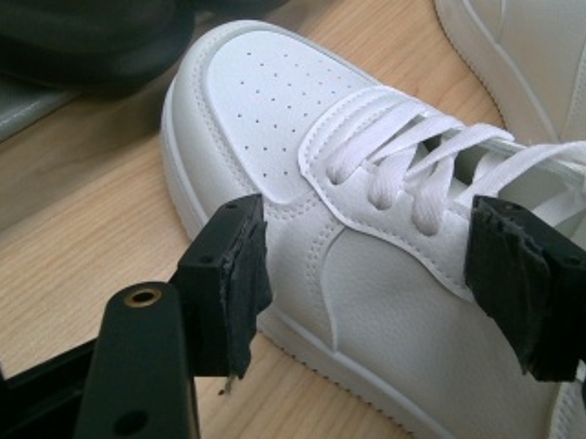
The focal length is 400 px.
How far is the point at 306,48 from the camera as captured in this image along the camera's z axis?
16.6 centimetres

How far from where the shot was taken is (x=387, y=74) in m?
0.25

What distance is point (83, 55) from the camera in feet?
0.56

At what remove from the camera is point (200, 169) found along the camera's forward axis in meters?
0.15

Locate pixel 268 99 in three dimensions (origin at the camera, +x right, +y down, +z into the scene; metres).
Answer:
(-0.009, -0.044, 0.147)

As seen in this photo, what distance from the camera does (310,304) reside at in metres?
0.13

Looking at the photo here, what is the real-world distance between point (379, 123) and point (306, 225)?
0.04 metres

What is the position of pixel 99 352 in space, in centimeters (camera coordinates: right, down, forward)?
(-2.6, 1.8, 5.7)

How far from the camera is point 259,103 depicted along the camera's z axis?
5.78 inches

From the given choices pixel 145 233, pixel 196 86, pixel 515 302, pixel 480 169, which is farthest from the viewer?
pixel 145 233

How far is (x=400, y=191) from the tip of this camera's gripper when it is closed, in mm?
18

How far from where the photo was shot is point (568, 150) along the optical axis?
109mm

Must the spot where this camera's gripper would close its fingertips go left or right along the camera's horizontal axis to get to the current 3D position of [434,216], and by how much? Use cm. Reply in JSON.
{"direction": "right", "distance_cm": 1.9}

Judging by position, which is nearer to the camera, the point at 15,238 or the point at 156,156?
the point at 15,238

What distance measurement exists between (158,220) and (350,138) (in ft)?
0.32

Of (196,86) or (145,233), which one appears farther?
(145,233)

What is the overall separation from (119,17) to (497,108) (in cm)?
22.5

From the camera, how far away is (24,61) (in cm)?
17.0

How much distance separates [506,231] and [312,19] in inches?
8.95

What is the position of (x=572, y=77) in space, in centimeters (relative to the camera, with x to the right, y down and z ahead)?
(15.2, -7.7, 20.2)

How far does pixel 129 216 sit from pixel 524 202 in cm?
15.4

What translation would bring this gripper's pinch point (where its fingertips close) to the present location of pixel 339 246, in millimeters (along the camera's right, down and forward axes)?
(-5, 6, 14)

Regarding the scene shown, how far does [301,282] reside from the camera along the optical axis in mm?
131

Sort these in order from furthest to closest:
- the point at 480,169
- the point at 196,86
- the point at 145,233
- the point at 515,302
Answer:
the point at 145,233
the point at 196,86
the point at 480,169
the point at 515,302

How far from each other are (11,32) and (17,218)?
2.92 inches

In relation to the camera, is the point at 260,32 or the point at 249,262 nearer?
the point at 249,262

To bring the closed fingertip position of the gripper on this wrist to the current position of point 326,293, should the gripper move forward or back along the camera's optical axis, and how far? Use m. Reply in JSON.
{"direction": "forward", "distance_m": 0.018}
